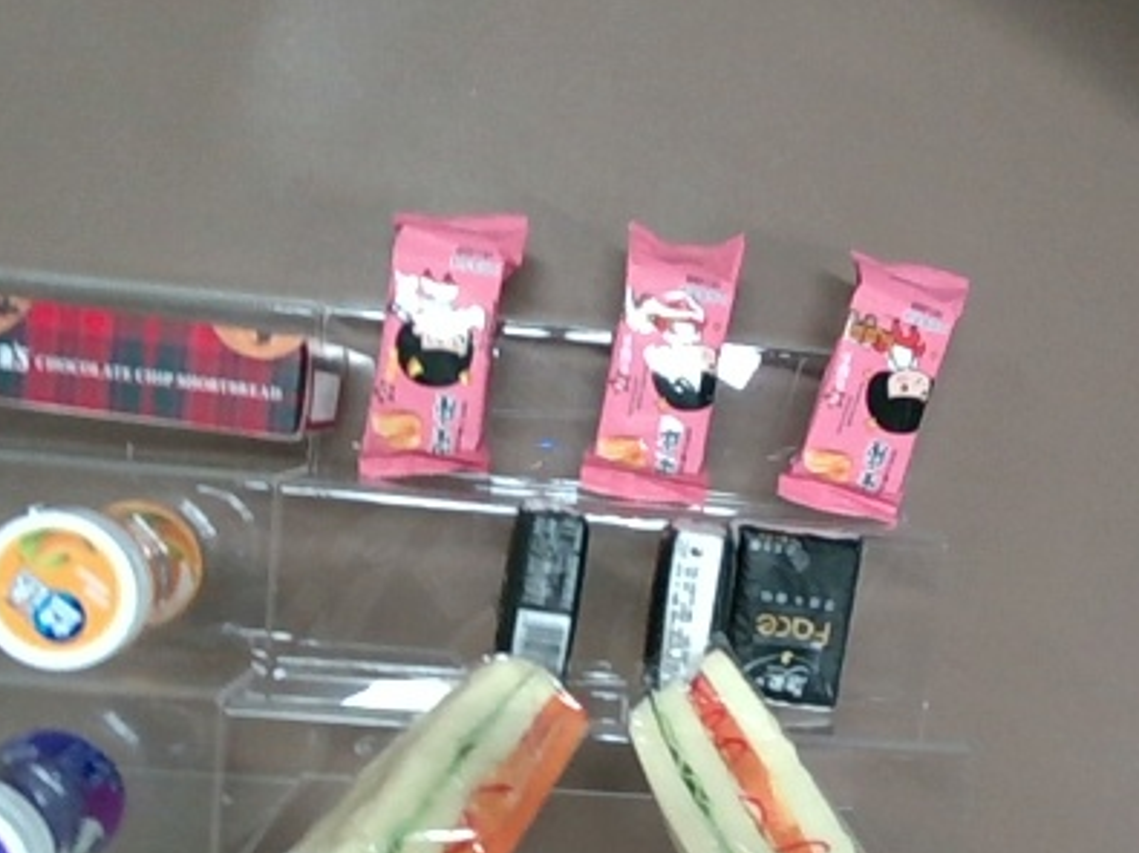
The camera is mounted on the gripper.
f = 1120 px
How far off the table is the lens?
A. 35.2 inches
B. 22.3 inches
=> B
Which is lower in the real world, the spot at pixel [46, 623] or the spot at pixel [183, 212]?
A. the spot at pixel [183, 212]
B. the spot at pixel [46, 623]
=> A
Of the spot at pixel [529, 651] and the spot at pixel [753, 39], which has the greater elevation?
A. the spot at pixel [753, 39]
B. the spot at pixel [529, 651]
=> B
